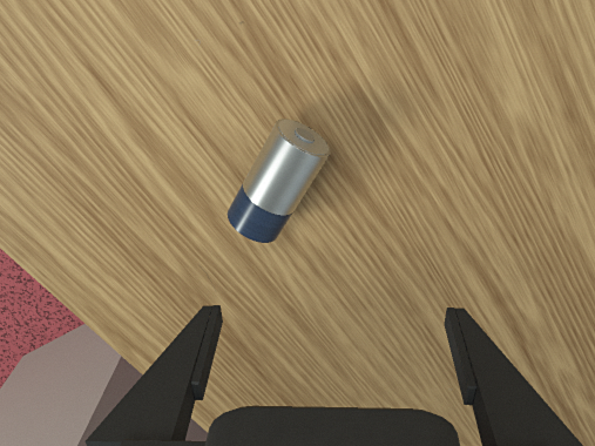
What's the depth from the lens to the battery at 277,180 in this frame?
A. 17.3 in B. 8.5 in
B
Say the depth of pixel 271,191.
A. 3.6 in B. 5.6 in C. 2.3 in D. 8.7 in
D
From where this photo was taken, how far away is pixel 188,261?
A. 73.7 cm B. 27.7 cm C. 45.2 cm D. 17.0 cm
B
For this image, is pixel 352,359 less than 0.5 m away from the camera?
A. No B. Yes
B
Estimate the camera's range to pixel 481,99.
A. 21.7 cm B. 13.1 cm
A
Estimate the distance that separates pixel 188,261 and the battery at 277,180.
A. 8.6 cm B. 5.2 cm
A
